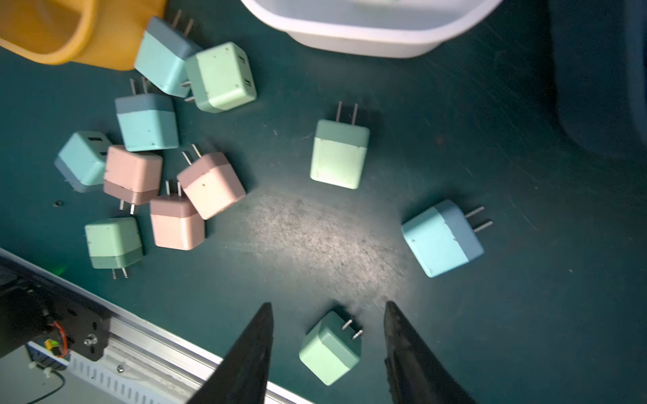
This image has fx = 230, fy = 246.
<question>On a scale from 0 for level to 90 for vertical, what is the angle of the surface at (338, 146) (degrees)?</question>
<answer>2 deg</answer>
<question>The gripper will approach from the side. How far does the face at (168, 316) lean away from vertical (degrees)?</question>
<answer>90 deg</answer>
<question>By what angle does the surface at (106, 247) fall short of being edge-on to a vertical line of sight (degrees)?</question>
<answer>87 deg</answer>
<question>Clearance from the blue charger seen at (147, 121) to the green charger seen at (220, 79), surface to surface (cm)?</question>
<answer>3.4 centimetres</answer>
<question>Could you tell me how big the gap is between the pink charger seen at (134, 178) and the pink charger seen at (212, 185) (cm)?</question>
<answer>3.9 centimetres</answer>
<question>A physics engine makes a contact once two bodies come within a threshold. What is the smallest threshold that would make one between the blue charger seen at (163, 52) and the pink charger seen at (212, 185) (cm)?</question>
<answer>4.6 centimetres</answer>
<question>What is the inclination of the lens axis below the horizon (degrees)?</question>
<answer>75 deg</answer>
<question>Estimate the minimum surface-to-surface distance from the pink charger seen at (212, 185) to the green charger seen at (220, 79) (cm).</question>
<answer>3.0 centimetres</answer>
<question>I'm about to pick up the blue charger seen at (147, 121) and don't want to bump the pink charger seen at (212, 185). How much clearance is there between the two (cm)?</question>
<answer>2.2 centimetres</answer>
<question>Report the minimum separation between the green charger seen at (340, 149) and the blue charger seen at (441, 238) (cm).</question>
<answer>4.8 centimetres</answer>
